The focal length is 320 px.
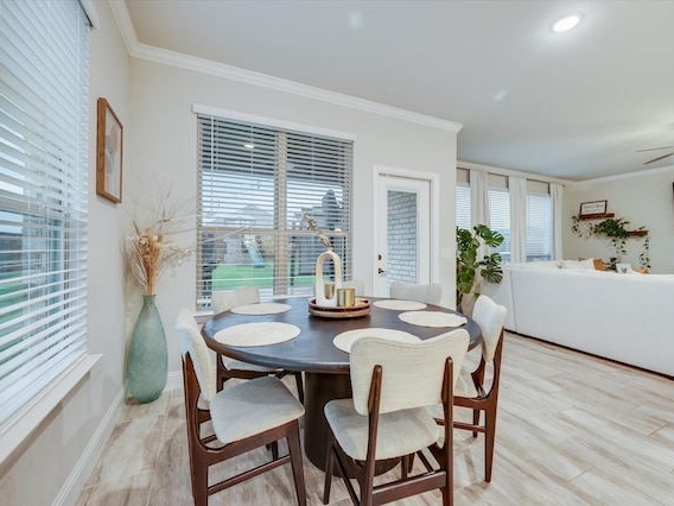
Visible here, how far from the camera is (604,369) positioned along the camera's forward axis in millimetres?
2860

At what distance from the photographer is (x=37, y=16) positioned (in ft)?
4.12

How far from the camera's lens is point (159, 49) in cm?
253

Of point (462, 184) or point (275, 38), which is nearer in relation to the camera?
point (275, 38)

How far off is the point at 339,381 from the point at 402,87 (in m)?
2.74

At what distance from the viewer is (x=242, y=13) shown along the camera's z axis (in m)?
2.12

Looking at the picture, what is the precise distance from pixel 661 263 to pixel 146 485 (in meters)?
8.34

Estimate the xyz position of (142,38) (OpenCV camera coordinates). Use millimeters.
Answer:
(-1435, -1591, 2409)

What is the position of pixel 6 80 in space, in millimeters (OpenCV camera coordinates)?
(-1092, -572, 1092)

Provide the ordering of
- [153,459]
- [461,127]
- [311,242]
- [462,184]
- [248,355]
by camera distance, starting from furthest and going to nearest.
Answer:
1. [462,184]
2. [461,127]
3. [311,242]
4. [153,459]
5. [248,355]

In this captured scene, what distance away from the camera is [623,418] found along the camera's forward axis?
6.72 feet

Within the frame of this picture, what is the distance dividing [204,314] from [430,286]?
187 cm

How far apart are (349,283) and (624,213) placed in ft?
22.8

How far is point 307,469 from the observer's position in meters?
1.64

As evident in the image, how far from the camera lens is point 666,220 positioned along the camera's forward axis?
5708mm

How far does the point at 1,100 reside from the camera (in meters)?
1.06

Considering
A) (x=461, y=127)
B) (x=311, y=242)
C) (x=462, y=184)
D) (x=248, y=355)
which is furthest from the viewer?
(x=462, y=184)

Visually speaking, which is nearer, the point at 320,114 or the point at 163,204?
the point at 163,204

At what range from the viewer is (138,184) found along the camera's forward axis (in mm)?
2510

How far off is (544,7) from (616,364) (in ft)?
10.4

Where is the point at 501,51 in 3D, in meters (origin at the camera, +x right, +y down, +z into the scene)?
(1.30, -1.59, 2.44)

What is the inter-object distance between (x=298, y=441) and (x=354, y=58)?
2.72 metres

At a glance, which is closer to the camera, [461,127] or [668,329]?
[668,329]
